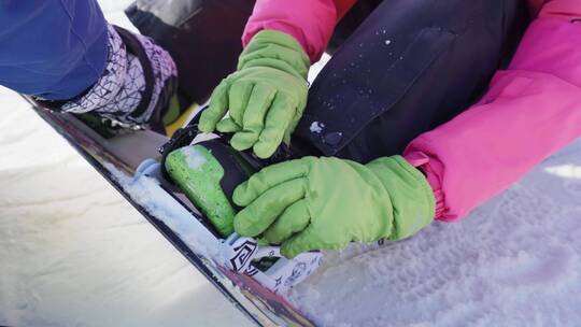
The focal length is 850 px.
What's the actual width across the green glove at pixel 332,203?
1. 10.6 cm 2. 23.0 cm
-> 1. 10.6 cm
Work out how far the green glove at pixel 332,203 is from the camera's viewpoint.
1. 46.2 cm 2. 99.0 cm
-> 2. 99.0 cm
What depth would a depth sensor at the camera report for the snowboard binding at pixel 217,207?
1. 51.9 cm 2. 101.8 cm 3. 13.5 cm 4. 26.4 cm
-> 2. 101.8 cm
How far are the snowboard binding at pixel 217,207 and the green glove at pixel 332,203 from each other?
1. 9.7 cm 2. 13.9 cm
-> 2. 13.9 cm
